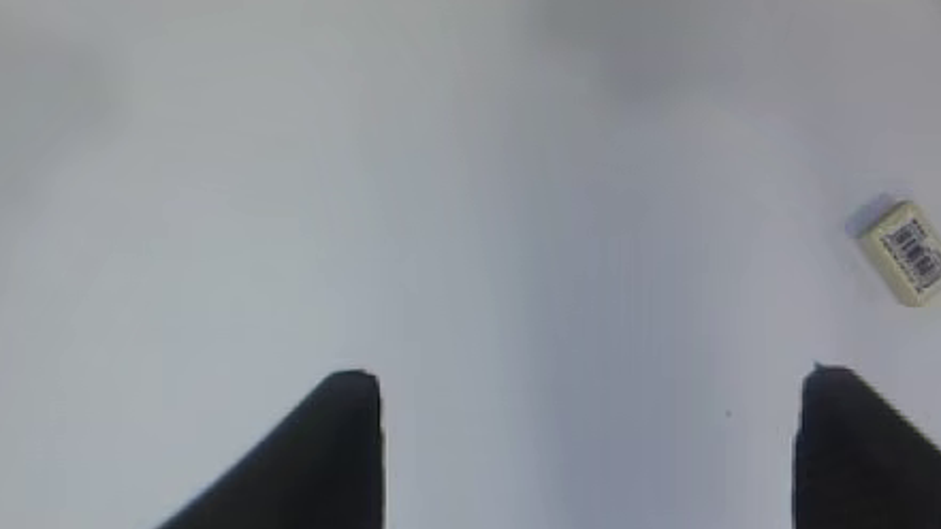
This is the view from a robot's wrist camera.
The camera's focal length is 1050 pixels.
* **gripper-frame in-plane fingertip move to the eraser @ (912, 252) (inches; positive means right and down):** +4.5, +3.4
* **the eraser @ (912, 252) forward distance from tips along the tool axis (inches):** 9.2
